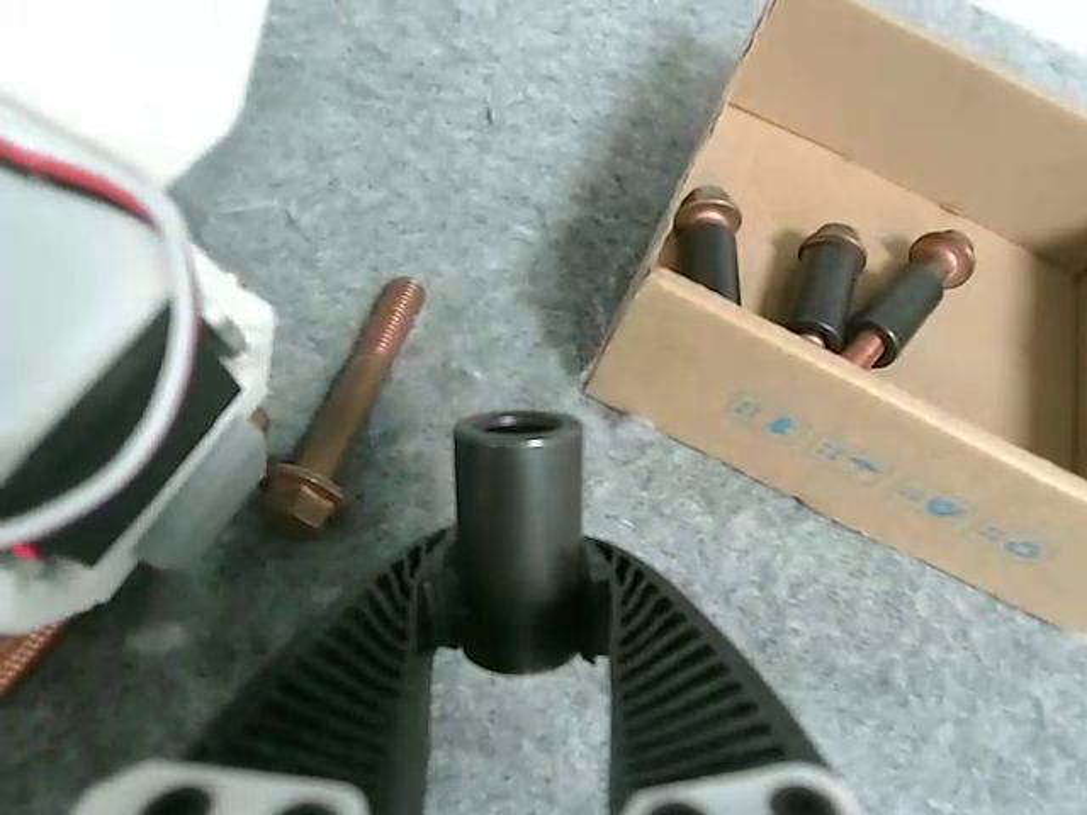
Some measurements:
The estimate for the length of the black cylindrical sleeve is 1.6 inches.
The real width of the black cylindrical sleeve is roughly 0.8 inches.
